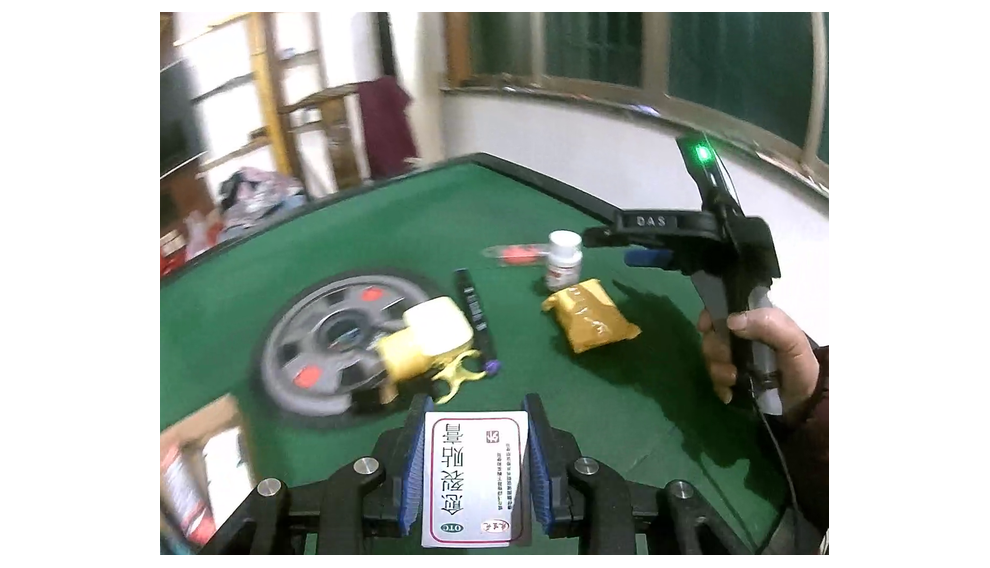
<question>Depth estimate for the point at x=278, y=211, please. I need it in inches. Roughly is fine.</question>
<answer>~55 inches</answer>
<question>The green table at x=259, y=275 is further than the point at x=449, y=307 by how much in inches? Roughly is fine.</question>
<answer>~4 inches</answer>
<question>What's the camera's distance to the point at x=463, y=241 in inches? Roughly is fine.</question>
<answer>~17 inches</answer>
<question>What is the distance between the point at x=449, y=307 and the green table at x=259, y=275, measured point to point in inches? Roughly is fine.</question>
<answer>~13 inches</answer>
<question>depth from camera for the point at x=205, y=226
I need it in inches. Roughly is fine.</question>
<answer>~48 inches</answer>
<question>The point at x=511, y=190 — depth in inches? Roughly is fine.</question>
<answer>~23 inches</answer>
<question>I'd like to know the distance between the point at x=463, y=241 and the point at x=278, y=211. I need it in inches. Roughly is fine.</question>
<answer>~58 inches</answer>
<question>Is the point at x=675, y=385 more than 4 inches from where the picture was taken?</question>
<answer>yes</answer>
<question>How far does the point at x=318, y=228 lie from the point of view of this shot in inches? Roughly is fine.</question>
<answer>~20 inches</answer>
